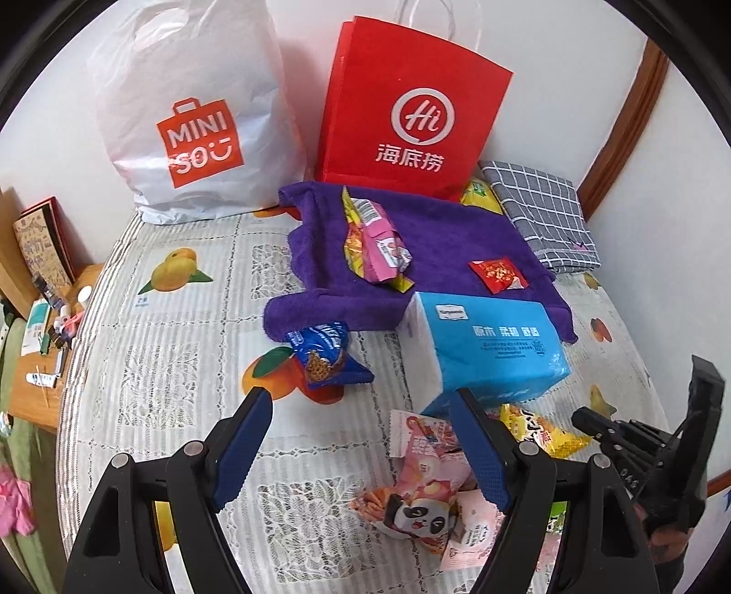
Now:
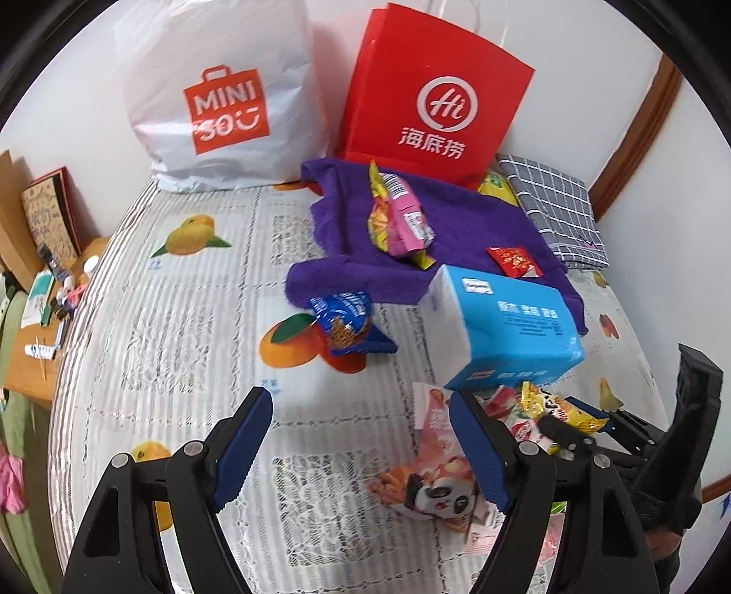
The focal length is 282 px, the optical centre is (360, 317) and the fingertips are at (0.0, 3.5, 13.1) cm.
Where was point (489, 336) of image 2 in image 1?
[463, 363]
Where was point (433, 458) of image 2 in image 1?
[412, 481]
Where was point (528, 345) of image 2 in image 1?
[505, 368]
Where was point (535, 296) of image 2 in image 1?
[514, 316]
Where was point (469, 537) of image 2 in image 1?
[446, 554]
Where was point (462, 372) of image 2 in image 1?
[435, 401]
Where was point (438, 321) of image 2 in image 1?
[414, 349]
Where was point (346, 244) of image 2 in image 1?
[323, 273]
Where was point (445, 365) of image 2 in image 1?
[421, 392]
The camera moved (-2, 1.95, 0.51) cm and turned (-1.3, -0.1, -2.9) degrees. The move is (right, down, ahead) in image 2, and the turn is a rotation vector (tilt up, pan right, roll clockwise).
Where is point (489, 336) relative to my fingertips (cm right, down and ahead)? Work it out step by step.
Same point in image 1: (463, 363)
Lens distortion: too large to triangulate
Estimated depth ≈ 18.4 cm
Right of the camera ≈ 9.1 cm
Down from the camera ≈ 1.4 cm
From the fingertips = (right, down, depth) − fingertips = (9.1, 1.4, 18.4) − (0.0, 3.5, 13.1) = (9.1, -2.1, 5.3) cm
If I closed now, would that point be between the fingertips? no
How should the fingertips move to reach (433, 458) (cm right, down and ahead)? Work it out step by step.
Same point in image 1: (412, 481)
Lens distortion: too large to triangulate
Estimated depth ≈ 16.9 cm
Right of the camera ≈ 4.9 cm
Down from the camera ≈ 9.6 cm
From the fingertips = (right, down, depth) − fingertips = (4.9, 9.6, 16.9) − (0.0, 3.5, 13.1) = (4.9, 6.1, 3.8) cm
If I closed now, would that point be between the fingertips? no
